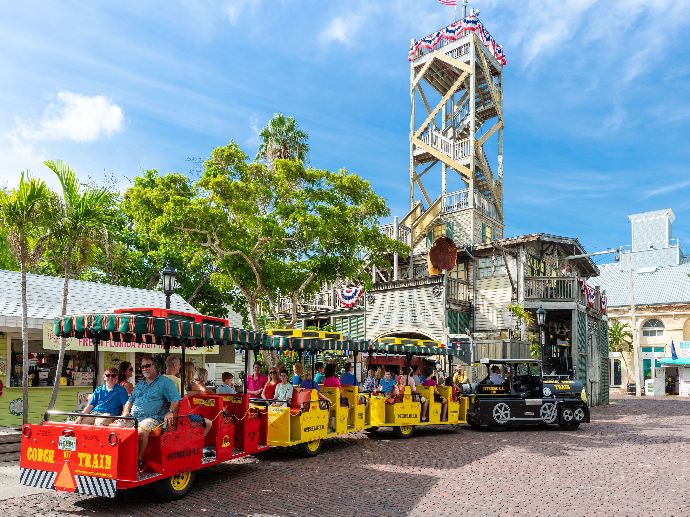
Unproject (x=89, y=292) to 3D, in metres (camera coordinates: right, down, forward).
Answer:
(-7.71, 1.04, 16.64)

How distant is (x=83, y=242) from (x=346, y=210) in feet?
29.2

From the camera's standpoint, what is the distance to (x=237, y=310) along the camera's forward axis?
29883mm

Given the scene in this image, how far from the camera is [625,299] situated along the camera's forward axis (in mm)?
48962

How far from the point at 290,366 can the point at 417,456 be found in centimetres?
1325

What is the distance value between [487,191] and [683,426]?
591 inches

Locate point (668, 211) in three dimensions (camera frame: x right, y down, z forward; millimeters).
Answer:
(33198, -4830, 56211)

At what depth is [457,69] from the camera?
28711 mm

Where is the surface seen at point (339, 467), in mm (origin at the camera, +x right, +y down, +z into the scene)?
(-96, 3616, 9508)

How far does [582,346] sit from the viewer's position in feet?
79.7

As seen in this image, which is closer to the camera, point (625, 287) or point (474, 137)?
point (474, 137)

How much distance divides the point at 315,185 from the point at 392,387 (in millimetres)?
7681

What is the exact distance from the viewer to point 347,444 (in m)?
12.2

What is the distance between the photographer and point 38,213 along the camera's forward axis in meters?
10.7

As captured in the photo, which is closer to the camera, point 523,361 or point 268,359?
point 523,361

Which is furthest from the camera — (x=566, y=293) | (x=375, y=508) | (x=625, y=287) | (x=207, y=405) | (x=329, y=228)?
(x=625, y=287)

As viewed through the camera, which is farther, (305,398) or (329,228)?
(329,228)

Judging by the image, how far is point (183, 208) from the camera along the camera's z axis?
16.1m

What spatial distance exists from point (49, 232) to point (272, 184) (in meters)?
7.98

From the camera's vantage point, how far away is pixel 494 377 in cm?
1509

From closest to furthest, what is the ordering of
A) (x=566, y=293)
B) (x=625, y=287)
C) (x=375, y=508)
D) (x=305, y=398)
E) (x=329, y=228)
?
(x=375, y=508) → (x=305, y=398) → (x=329, y=228) → (x=566, y=293) → (x=625, y=287)

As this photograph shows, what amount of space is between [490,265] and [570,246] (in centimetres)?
494

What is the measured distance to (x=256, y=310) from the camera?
34.6 metres
